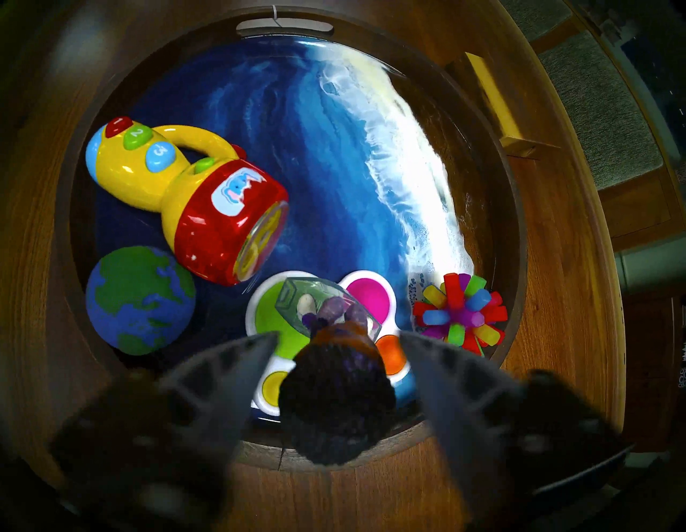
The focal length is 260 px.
Prompt: From the camera, how far is point (362, 104) (inches)? Answer in JSON.
Response: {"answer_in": 10.6}

Prompt: depth of point (437, 457)
Report lengths in inches. Answer in JSON.
Response: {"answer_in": 9.0}

Prompt: Of the two, point (294, 165) and point (450, 339), which is closest to the camera? Answer in JSON.
Response: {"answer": "point (450, 339)"}

Prompt: Which of point (126, 65) and point (134, 130) is the camera farther from? Answer in JSON.
Response: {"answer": "point (126, 65)"}

Prompt: In this picture, how far from the camera is point (297, 124) (inches)? Answer in JSON.
Response: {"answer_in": 9.5}

Prompt: For the log: distance between point (450, 339) and point (437, 457) (inches)? Answer in JSON.
Response: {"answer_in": 5.7}

